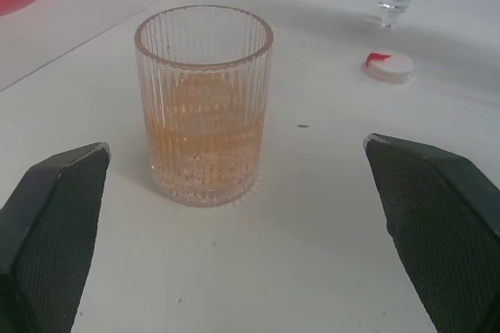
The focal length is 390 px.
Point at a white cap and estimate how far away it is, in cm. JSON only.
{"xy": [386, 65], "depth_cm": 31.6}
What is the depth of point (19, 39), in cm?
39.6
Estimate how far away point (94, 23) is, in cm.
41.5
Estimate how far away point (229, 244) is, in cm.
20.4
